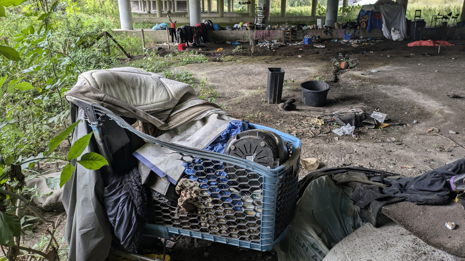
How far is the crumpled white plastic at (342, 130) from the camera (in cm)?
473.0
